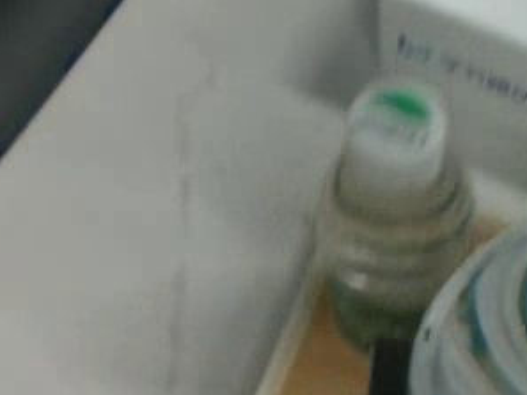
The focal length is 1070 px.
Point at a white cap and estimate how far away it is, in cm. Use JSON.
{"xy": [394, 153], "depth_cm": 33.5}
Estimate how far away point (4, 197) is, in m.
0.527
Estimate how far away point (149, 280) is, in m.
0.509
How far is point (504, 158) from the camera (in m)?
0.534
